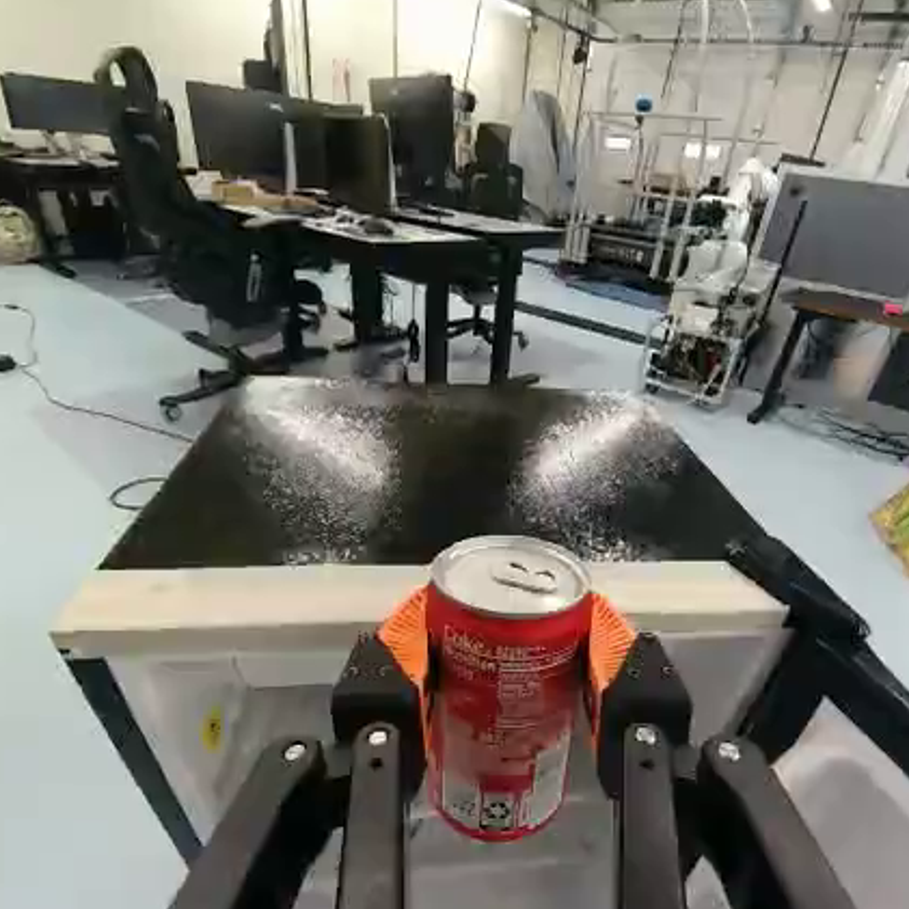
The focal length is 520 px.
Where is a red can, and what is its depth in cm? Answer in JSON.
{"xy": [508, 713], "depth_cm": 17.4}
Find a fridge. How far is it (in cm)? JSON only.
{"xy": [443, 471], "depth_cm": 46.0}
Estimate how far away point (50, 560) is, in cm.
142.5
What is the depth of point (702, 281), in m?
2.781
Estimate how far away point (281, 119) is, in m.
2.295
